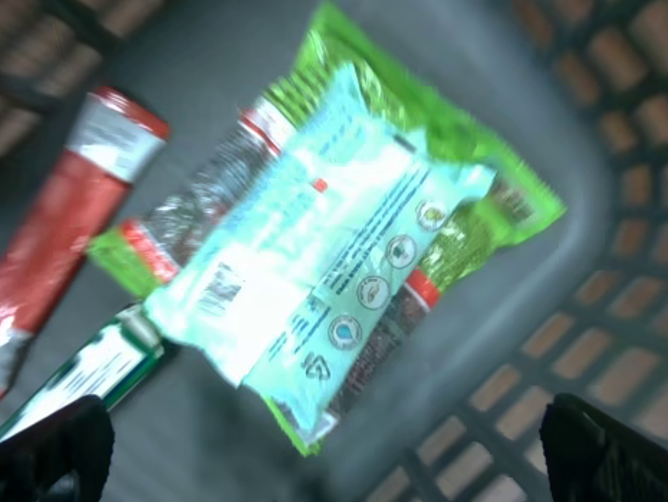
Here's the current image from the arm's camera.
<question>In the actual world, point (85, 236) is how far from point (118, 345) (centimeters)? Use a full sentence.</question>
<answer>Point (118, 345) lies at a distance from point (85, 236) of about 5.4 centimeters.</answer>
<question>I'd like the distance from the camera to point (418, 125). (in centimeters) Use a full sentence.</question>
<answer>The distance from the camera to point (418, 125) is 20.5 centimeters.</answer>
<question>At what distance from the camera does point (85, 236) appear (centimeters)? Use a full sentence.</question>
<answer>Looking through the camera, point (85, 236) is about 20.8 centimeters away.</answer>
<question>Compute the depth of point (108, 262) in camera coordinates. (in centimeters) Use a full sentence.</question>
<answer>Point (108, 262) lies at roughly 20.7 centimeters from the camera.</answer>
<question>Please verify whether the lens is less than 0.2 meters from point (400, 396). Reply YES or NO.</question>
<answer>NO</answer>
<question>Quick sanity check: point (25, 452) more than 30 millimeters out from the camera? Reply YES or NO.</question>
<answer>YES</answer>
